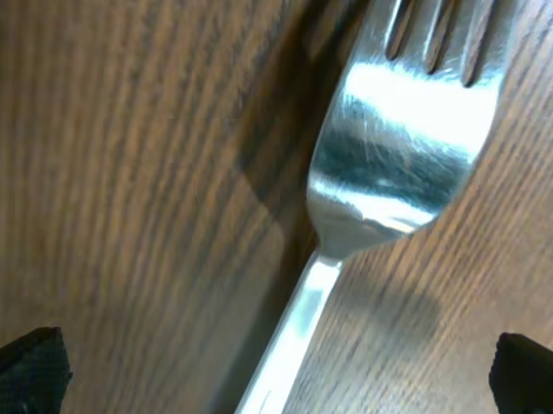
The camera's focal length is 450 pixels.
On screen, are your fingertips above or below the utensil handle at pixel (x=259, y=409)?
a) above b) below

a

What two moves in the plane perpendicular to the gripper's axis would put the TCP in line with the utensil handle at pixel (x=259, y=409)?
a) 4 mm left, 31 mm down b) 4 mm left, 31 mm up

a

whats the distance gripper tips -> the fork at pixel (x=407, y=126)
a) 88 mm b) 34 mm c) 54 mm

c

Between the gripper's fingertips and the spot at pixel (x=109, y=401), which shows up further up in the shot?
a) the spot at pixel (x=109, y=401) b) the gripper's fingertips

b

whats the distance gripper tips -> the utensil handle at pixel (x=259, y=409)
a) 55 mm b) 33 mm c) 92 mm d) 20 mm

b

